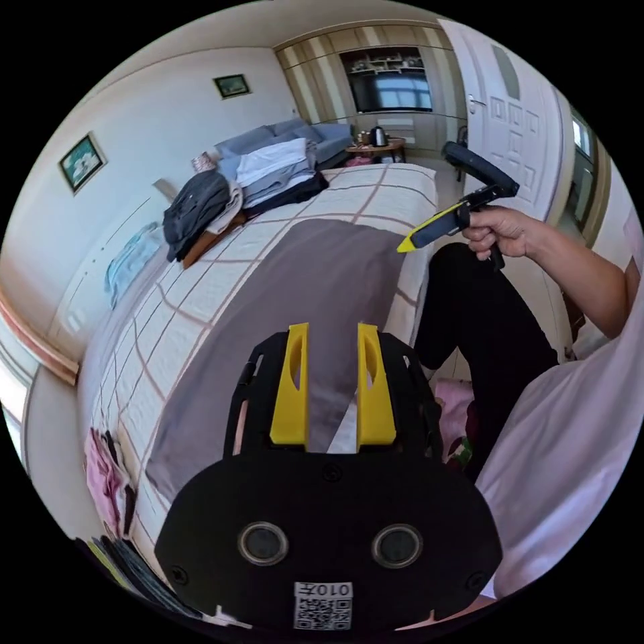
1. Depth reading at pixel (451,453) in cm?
Depth: 31.9 cm.
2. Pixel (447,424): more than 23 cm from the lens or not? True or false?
true
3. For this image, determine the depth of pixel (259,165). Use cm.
The depth is 52.7 cm.
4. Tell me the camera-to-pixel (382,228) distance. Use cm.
Somewhere near 38.1 cm.
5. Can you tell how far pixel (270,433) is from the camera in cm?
It's 6.3 cm away.
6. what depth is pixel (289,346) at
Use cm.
Its depth is about 10.2 cm.
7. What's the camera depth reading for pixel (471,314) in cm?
Its depth is about 30.9 cm.
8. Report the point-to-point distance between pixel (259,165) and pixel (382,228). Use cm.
Somewhere around 56.3 cm.
